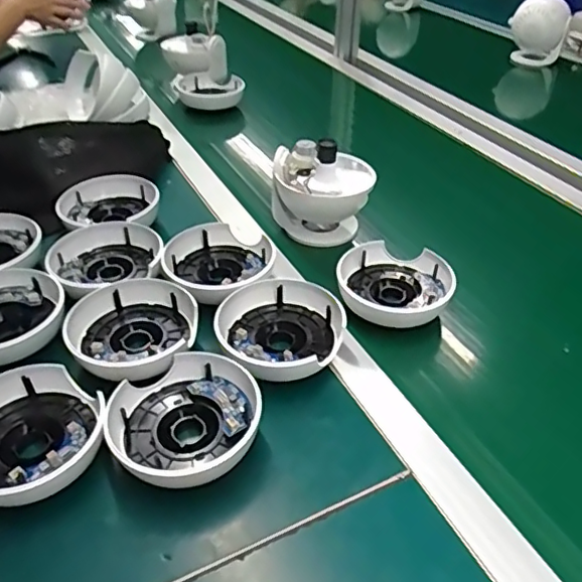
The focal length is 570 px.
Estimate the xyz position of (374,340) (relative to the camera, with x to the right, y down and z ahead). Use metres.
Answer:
(0.084, 0.050, 0.579)

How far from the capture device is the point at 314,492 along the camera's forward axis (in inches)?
16.94

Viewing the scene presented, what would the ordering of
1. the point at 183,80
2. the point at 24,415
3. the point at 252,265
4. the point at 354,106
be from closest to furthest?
the point at 24,415
the point at 252,265
the point at 183,80
the point at 354,106

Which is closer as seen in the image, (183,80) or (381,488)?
(381,488)

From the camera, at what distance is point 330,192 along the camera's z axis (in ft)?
2.13

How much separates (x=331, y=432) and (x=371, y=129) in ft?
3.38

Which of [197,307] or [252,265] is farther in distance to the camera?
[252,265]

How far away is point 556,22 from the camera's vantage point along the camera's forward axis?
1190mm

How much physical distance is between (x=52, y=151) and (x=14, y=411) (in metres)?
0.40

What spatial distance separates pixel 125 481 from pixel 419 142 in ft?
3.59

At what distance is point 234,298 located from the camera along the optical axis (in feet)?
1.81

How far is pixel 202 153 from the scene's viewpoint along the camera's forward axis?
3.615ft

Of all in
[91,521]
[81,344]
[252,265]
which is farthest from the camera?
[252,265]

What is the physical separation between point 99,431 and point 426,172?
3.556ft

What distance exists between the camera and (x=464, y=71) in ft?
5.61

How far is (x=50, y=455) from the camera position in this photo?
0.42 m

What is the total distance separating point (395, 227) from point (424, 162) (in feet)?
0.55

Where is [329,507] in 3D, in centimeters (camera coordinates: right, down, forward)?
(2.9, 16.0, 42.2)

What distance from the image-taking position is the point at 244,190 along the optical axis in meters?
1.14

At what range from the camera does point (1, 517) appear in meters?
0.41

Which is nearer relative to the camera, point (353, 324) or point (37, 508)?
point (37, 508)

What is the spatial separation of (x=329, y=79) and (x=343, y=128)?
4.67 inches

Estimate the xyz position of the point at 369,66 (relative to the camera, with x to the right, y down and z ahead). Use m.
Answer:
(0.173, -0.497, 1.275)
